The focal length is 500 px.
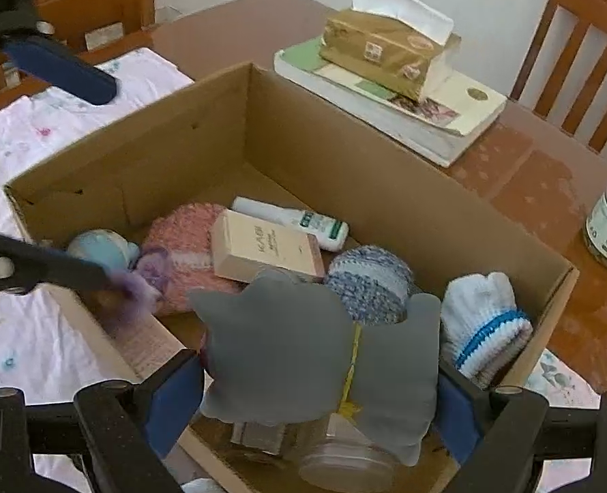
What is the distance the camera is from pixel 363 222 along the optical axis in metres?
0.385

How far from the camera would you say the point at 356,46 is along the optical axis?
0.515m

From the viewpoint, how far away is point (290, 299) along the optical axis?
126mm

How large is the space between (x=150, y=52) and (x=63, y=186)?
12.97 inches

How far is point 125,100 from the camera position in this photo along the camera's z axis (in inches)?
19.45

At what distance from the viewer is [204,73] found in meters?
0.552

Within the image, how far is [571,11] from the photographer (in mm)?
956

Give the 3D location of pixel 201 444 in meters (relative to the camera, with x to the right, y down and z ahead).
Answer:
(-0.041, 0.080, 0.192)

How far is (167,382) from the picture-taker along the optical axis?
104mm

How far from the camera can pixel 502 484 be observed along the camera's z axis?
60mm

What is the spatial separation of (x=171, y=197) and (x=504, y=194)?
31.6 centimetres

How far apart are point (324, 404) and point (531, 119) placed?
1.858 ft

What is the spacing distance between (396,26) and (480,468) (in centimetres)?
52.0

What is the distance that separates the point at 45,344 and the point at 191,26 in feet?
1.564

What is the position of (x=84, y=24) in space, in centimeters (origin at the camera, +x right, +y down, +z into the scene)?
(-31.5, -31.7, 63.1)

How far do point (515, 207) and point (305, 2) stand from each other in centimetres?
46.4

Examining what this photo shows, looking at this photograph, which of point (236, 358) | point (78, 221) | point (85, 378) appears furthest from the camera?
point (78, 221)

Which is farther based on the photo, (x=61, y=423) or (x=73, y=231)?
(x=73, y=231)

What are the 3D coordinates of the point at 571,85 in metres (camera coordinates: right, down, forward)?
(0.645, -0.390, 1.063)

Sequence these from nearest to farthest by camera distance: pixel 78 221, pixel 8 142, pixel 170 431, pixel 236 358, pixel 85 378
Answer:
pixel 170 431, pixel 236 358, pixel 85 378, pixel 78 221, pixel 8 142

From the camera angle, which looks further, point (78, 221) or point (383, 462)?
point (78, 221)

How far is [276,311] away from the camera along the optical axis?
12.5 cm

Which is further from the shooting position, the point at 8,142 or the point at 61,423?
the point at 8,142
